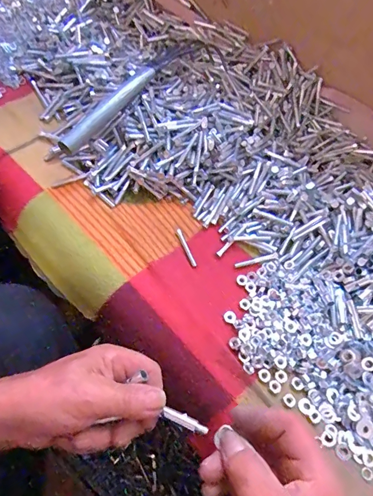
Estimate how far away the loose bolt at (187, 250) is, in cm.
49.0
